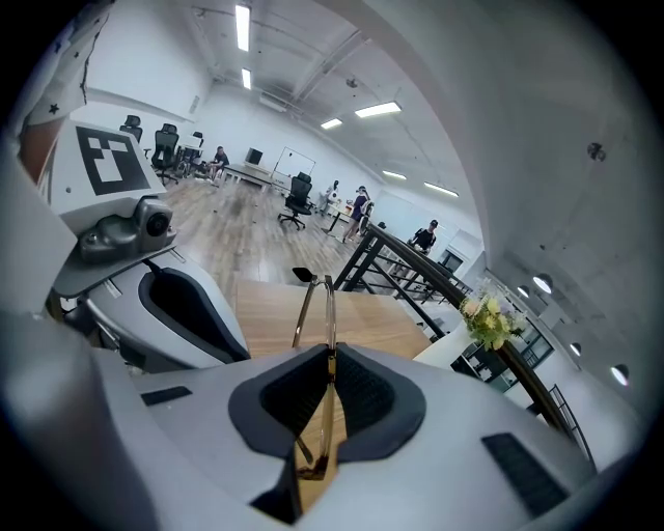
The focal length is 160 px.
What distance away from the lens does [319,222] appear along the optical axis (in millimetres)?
4711

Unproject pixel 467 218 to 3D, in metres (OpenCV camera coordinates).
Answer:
(4.067, -1.451, 3.785)

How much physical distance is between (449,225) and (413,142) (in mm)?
2698

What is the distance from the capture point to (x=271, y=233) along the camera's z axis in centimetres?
251.4

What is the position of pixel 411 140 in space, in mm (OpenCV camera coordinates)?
(1966, -3167, 3074)

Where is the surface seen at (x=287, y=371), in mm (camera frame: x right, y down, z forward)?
(-23, 53, 68)

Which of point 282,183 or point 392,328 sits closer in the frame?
point 392,328

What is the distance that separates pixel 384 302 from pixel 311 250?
2.17 m

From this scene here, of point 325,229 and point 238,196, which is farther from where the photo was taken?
point 325,229

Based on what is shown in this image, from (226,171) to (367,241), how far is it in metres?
2.44

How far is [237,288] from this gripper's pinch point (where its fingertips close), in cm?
37.4

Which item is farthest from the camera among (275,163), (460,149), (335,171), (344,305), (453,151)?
(335,171)

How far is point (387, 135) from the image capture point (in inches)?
135.56

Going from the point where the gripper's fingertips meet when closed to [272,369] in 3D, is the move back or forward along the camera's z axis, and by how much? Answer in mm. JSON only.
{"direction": "back", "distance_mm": 38}

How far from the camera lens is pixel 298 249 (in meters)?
2.55

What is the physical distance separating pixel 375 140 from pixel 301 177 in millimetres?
2937

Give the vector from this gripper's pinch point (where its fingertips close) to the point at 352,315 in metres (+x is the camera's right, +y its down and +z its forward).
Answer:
(0.075, 0.125, 0.436)

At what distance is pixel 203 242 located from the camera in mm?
1492

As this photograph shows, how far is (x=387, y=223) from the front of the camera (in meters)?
5.28

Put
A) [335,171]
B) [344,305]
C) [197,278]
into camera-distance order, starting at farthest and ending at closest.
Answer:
[335,171], [344,305], [197,278]

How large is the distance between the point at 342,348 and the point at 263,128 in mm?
6202

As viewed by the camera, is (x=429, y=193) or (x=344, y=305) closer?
(x=344, y=305)

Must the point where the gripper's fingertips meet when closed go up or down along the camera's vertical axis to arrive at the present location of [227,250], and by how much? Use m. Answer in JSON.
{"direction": "up", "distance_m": 0.235}

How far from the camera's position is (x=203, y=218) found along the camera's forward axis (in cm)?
184.1

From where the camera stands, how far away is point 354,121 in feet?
11.70

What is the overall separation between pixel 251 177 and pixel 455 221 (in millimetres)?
5483

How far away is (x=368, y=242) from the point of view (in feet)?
4.29
